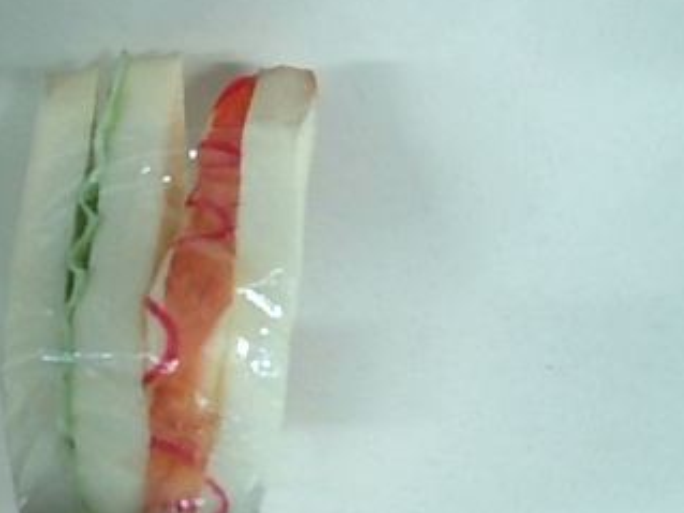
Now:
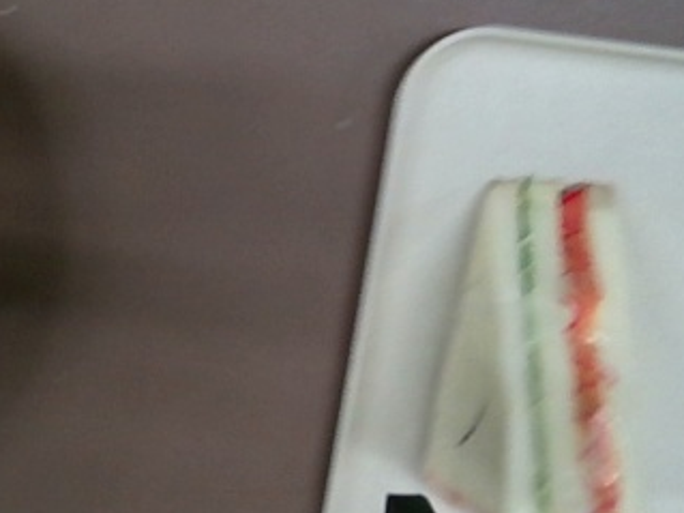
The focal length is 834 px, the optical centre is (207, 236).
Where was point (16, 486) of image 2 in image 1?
out of view
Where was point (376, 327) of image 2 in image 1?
out of view
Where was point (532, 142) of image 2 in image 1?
out of view
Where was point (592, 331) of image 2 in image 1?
[226, 337]
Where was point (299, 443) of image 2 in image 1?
out of view
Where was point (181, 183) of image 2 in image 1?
out of view
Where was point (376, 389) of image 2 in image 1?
out of view
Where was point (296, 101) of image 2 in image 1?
out of view
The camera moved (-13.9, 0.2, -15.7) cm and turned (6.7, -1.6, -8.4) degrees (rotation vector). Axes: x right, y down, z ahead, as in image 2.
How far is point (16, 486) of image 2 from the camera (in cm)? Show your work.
Match in image 1: out of view, so can't triangulate
Estimated depth ≈ 40.9 cm
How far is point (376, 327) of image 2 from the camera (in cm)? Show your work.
Match in image 1: out of view, so can't triangulate
Estimated depth ≈ 36.5 cm
